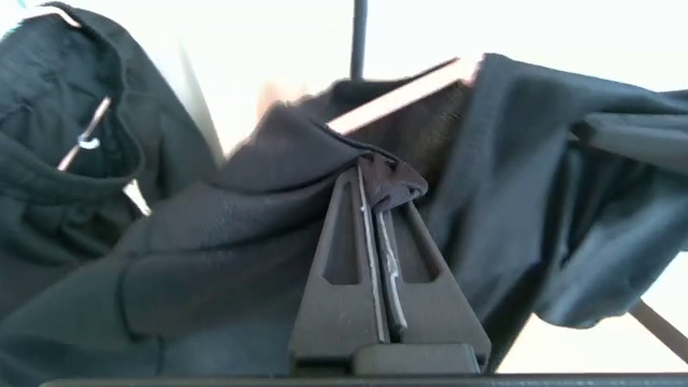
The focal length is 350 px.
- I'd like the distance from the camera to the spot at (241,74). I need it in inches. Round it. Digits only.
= 23
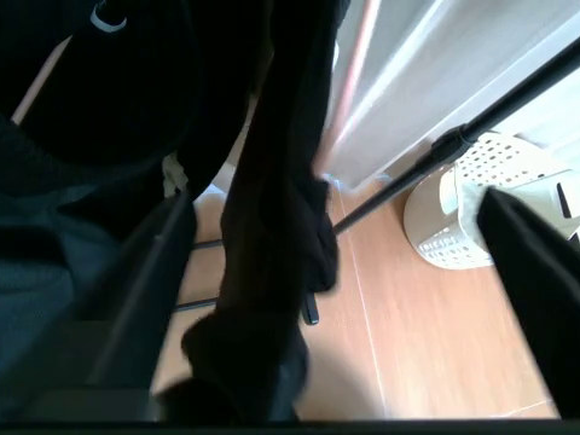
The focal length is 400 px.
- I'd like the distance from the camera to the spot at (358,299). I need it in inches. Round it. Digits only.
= 48
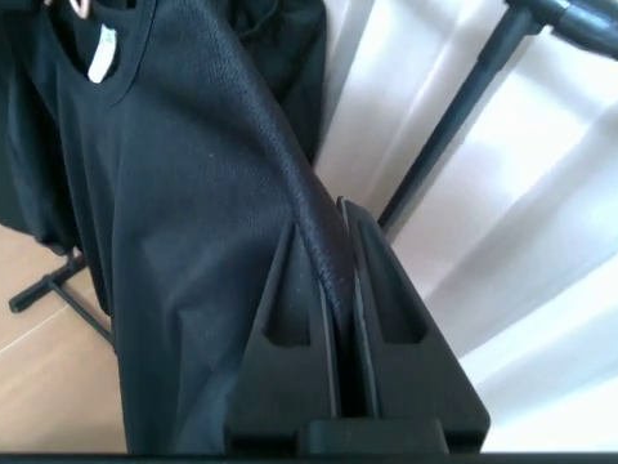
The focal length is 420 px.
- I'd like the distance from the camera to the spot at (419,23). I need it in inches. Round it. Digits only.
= 21
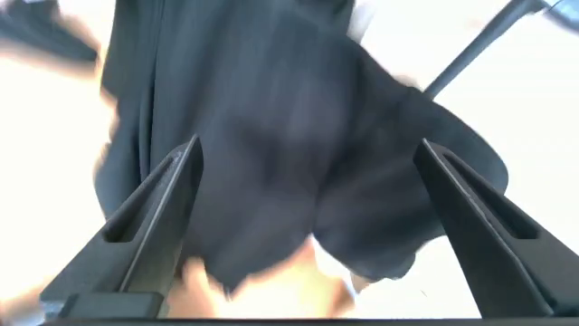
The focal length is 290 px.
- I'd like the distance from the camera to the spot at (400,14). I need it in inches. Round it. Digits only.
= 23
